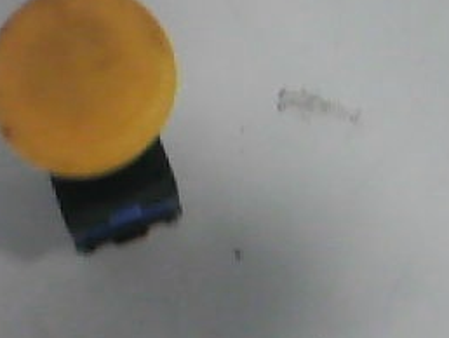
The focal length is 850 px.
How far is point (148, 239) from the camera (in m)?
0.234
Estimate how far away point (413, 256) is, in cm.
23.1
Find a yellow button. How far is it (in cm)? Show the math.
Position in the image: (80, 70)
Endpoints: (8, 139), (156, 20)
Size in the image = sqrt((156 - 8)^2 + (139 - 20)^2) = 190 px
True size: about 3.6 cm
Depth = focal length * true size / size in the image = 850 * 3.6 / 190 = 16.1 cm
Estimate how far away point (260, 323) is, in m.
0.231
